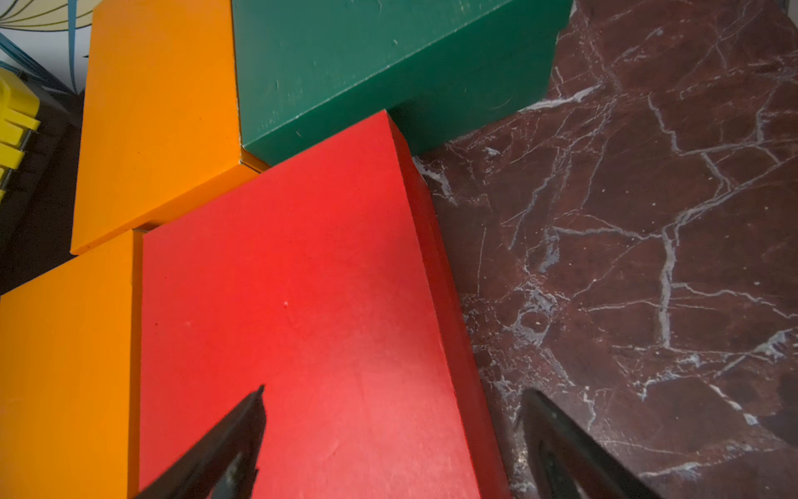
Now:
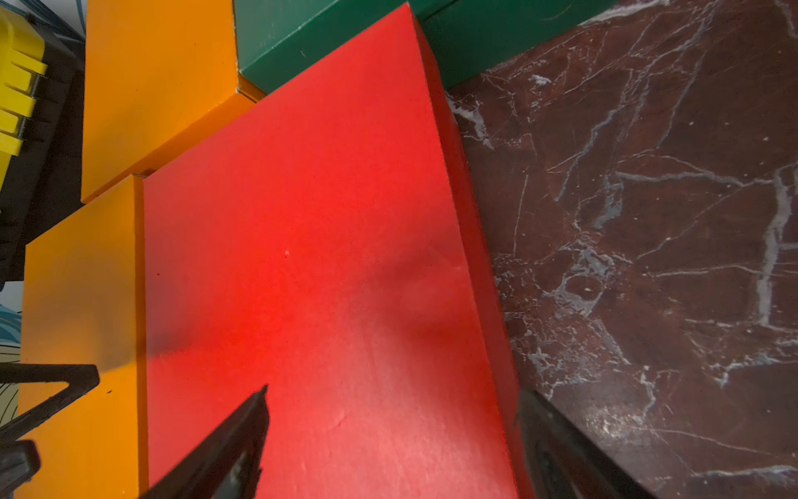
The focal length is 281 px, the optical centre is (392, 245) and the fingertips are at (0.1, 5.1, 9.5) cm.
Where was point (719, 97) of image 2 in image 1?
[620, 172]
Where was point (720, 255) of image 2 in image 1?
[632, 292]
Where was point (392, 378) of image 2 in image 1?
[379, 409]
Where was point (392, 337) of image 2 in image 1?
[378, 373]
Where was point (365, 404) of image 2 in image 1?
[357, 433]
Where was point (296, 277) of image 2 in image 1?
[295, 324]
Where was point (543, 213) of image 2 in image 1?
[499, 260]
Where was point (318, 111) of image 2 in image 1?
[313, 186]
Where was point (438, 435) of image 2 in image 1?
[418, 454]
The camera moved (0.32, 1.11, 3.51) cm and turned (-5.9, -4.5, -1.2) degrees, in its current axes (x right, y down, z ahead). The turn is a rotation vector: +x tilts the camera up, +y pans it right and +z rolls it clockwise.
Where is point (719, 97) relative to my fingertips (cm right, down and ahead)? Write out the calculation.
Match in image 1: (620, 172)
Lens distortion: small
With the camera's turn undone = (620, 172) rotated by (5.9, 4.5, 1.2) degrees = (670, 139)
Parallax in x = 670 − 719 = -49 px
Pixels from centre = 670 − 392 = 278 px
Depth = (focal length × move right − pixels from centre × move ahead) / parallax = (281 × 0.32 − 278 × 3.51) / (-49) = (89.92 − 975.78) / (-49) = -885.86 / (-49) = 18.1 cm
Right of the camera ≈ 21.2 cm
Down from the camera ≈ -8.9 cm
From the fingertips = (right, down, depth) − fingertips = (21.2, -8.9, 18.1) − (0.1, 5.1, 9.5) = (21.1, -14.0, 8.6) cm
Between the fingers? no
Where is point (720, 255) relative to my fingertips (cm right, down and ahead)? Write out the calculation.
Match in image 1: (632, 292)
Lens distortion: small
With the camera's turn undone = (632, 292) rotated by (5.9, 4.5, 1.2) degrees = (668, 271)
Parallax in x = 668 − 720 = -52 px
Pixels from centre = 668 − 392 = 276 px
Depth = (focal length × move right − pixels from centre × move ahead) / parallax = (281 × 0.32 − 276 × 3.51) / (-52) = (89.92 − 968.76) / (-52) = -878.84 / (-52) = 16.9 cm
Right of the camera ≈ 19.9 cm
Down from the camera ≈ 0.6 cm
From the fingertips = (right, down, depth) − fingertips = (19.9, 0.6, 16.9) − (0.1, 5.1, 9.5) = (19.8, -4.5, 7.4) cm
Between the fingers? no
